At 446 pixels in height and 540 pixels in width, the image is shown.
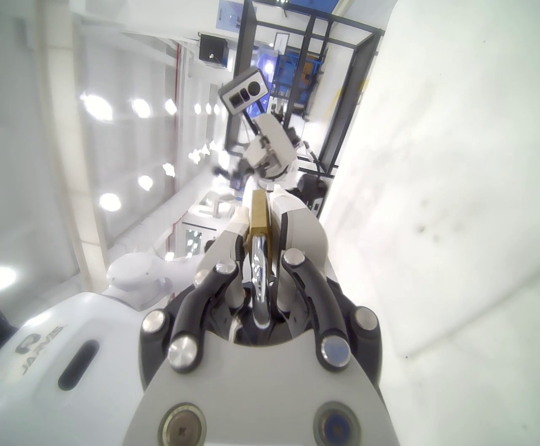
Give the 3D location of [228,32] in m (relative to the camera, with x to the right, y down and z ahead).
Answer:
(-0.637, -3.121, 3.418)

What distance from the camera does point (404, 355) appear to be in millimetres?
227

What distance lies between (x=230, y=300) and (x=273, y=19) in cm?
493.5

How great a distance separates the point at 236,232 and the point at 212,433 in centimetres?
7.7

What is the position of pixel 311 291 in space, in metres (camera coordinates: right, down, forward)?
(0.017, 0.030, 0.076)

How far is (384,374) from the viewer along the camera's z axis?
0.251 m

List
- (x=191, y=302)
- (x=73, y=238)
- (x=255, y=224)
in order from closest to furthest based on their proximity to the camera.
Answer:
(x=191, y=302) → (x=255, y=224) → (x=73, y=238)

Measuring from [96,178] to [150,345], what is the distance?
14.994 ft

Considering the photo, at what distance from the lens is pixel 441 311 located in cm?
19.6

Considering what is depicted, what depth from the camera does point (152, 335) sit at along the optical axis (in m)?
0.067

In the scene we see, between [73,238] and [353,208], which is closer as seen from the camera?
[353,208]

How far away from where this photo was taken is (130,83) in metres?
3.608

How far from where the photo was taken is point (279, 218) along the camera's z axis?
10.9 centimetres

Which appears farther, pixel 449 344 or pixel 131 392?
pixel 131 392

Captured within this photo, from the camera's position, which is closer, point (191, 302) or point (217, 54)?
point (191, 302)

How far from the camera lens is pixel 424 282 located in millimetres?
225

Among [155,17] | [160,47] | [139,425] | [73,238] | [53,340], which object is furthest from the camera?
[160,47]

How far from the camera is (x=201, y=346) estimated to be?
0.060 m

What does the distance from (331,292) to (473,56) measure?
1.090ft

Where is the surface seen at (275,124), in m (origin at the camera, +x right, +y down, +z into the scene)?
(0.011, -0.097, 0.223)

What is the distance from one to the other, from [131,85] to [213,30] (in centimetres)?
179.7

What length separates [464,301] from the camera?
0.175m

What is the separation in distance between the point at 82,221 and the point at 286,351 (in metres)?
4.710
